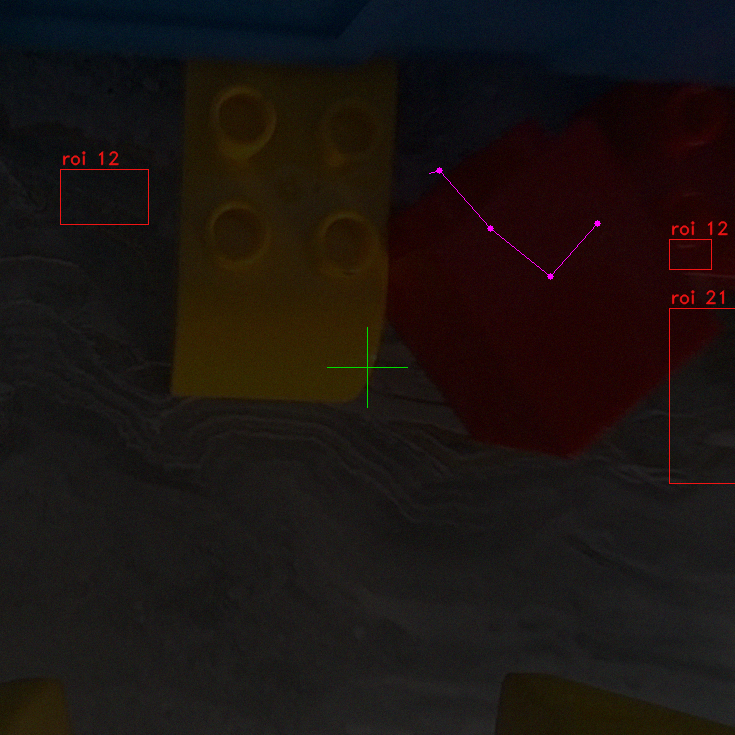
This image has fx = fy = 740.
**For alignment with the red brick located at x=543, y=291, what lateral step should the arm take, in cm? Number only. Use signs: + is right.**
3.8

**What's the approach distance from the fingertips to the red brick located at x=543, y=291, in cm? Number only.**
3.6

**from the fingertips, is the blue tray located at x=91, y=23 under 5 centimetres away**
no

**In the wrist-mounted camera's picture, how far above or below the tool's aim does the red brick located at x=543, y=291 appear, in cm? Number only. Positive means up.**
4.6

